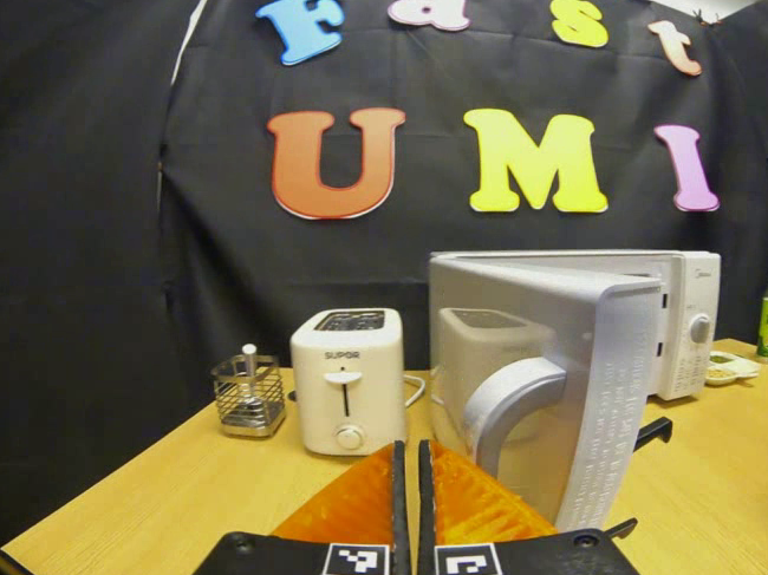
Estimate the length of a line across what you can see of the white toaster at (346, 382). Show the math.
Physical span ≈ 11.6 cm
Endpoints: (294, 385), (404, 379)
Span in pixels = √((404 − 294)² + (385 − 379)²) = 110 px
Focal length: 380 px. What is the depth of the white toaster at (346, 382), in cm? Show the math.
Distance = focal length × physical span ÷ span in pixels = 380 × 11.6 ÷ 110 = 40.1 cm
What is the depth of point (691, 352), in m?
0.421
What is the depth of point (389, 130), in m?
0.782
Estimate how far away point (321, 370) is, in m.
0.360
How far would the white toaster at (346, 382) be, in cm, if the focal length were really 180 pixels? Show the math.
Distance = focal length × physical span ÷ span in pixels = 180 × 11.6 ÷ 110 = 19.0 cm
